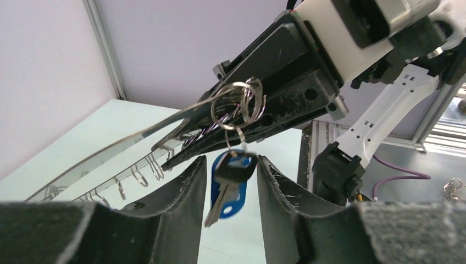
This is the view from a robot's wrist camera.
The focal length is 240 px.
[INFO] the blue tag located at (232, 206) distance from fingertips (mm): 28
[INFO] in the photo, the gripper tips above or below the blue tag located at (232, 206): above
